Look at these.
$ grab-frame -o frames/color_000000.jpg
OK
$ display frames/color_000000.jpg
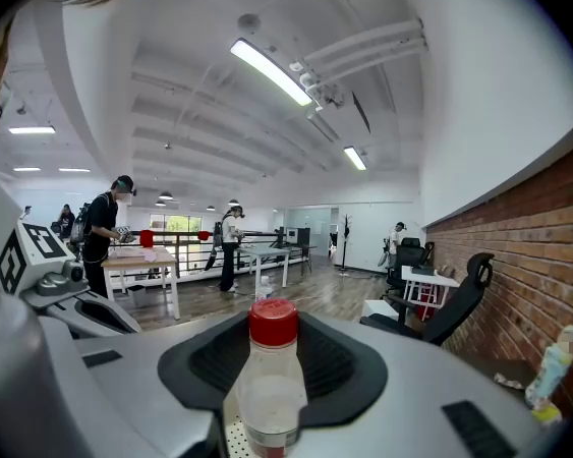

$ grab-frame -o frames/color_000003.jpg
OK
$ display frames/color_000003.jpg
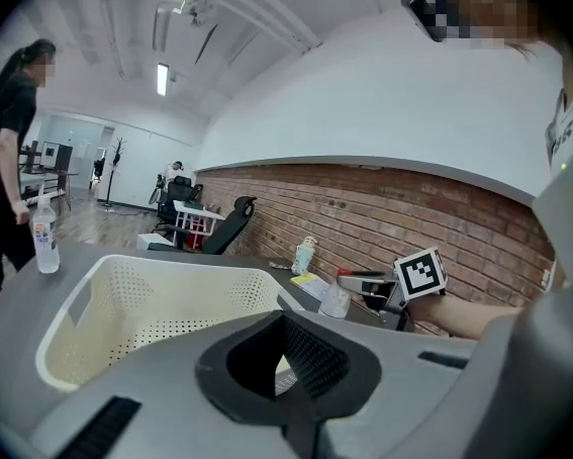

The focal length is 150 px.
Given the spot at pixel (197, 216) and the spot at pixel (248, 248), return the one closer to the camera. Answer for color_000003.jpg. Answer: The spot at pixel (248, 248).
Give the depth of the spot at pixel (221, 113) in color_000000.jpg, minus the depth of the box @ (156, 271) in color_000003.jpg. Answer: 2.51m.
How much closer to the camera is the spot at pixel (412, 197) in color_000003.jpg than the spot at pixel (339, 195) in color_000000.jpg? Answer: 4.54m.
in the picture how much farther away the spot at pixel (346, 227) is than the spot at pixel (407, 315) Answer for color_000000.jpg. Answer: 3.03m.
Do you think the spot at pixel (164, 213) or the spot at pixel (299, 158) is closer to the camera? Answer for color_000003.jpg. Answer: The spot at pixel (299, 158).
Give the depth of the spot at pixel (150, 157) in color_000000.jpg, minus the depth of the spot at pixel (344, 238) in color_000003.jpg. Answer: 2.98m.
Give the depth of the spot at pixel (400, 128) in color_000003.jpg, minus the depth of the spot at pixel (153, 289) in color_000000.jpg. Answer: -1.48m.
